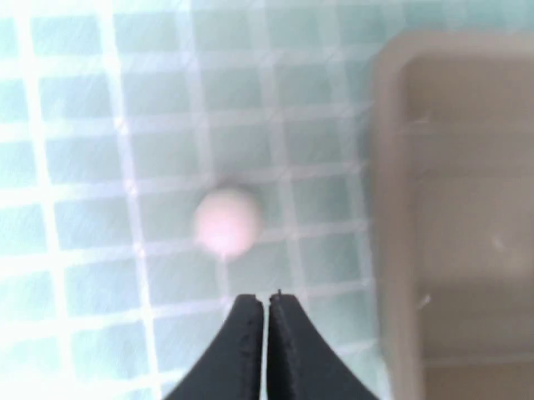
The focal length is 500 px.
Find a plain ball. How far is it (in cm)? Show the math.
Location: (228, 213)
Edge pixels: (209, 251), (246, 192)
Span in the image = √((246 − 209)² + (251 − 192)²) = 70 px
Real span ≈ 4.3 cm
Depth = focal length × real span / span in the image = 500 × 4.3 / 70 = 30.7 cm
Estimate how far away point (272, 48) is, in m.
0.330
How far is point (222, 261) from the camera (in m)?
0.311
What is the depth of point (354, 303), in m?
0.324
